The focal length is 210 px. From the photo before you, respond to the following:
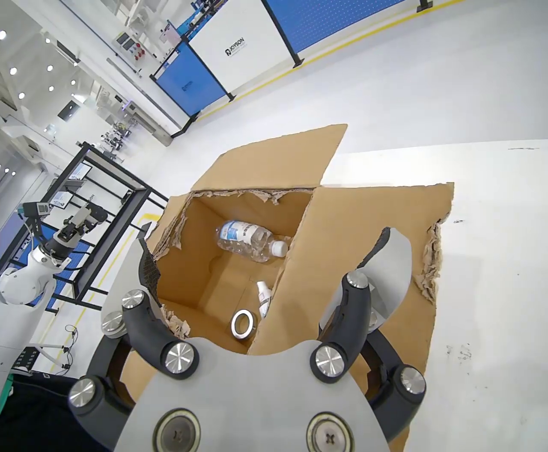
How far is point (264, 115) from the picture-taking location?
248.9 cm

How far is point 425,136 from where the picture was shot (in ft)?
3.543

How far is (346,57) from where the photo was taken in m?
2.036

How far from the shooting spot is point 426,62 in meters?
1.322

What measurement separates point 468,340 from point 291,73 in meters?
3.230

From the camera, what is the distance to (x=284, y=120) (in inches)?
83.71

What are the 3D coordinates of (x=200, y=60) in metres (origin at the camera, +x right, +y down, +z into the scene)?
(-0.901, -2.491, 3.128)

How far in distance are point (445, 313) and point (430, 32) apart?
2.335m

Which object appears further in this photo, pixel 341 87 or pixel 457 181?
pixel 341 87

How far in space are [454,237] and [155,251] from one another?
19.70 inches

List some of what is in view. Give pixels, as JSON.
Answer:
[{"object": "ring", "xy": [244, 325]}]

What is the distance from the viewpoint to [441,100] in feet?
3.648

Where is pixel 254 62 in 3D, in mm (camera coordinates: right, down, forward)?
(-56, -2274, 2871)

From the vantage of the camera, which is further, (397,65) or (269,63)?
(269,63)

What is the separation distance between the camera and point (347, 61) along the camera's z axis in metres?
1.993

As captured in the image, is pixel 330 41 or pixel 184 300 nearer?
pixel 184 300

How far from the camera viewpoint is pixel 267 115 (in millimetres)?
2444

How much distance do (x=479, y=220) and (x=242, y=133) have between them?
8.684ft
